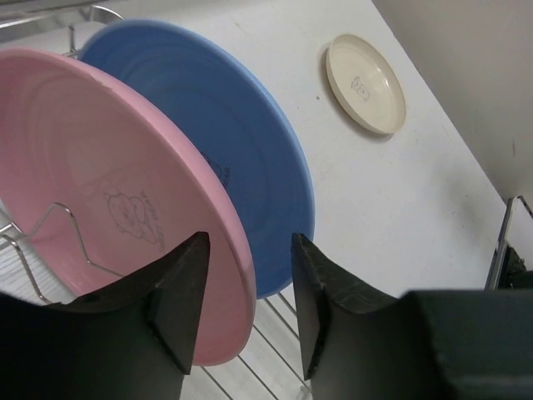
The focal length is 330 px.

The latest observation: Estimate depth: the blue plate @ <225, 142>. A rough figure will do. About 0.20 metres.
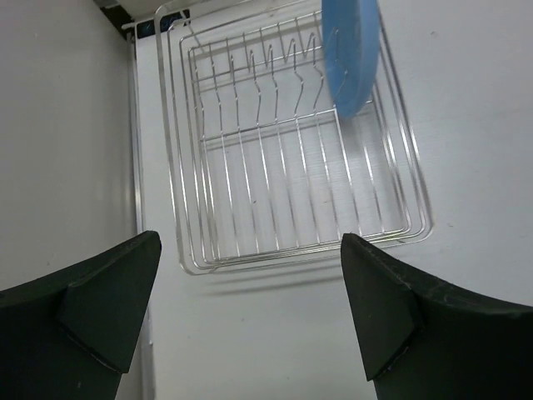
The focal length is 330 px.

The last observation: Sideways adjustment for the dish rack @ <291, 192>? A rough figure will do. Right: 0.05 metres.
